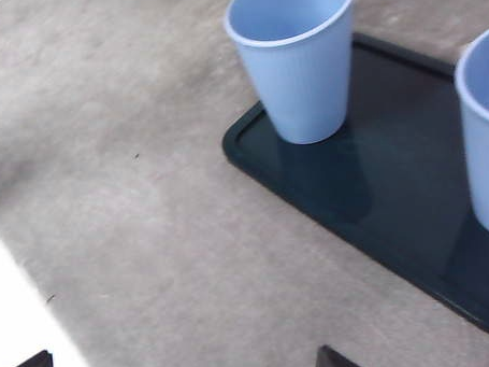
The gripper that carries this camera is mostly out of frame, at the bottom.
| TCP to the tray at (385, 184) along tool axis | 23 centimetres. |
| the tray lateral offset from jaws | Right by 14 centimetres. |
